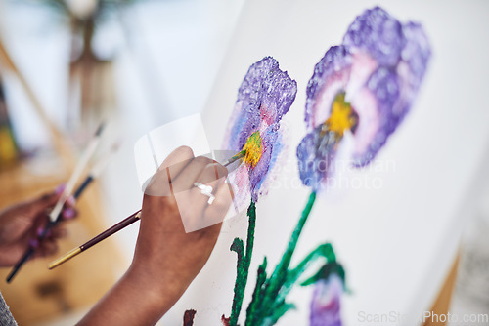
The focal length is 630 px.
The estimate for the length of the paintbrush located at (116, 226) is twenty centimetres.
